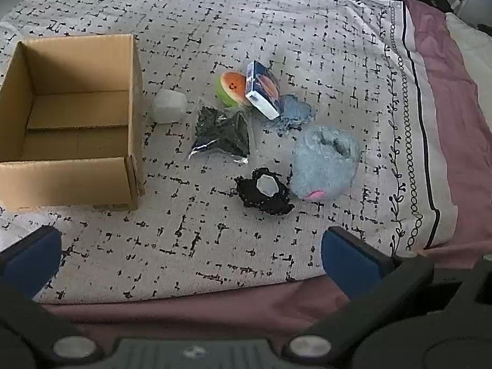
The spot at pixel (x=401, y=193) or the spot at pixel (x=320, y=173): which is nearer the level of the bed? the spot at pixel (x=401, y=193)
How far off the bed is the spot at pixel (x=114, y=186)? 50 millimeters
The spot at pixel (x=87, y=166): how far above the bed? 83 millimeters
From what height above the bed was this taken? 374 millimeters
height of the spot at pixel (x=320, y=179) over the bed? 48 millimeters
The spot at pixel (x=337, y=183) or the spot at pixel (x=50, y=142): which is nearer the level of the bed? the spot at pixel (x=50, y=142)
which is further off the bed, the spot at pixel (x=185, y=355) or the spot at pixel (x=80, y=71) the spot at pixel (x=185, y=355)
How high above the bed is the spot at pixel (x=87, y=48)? 72 millimeters
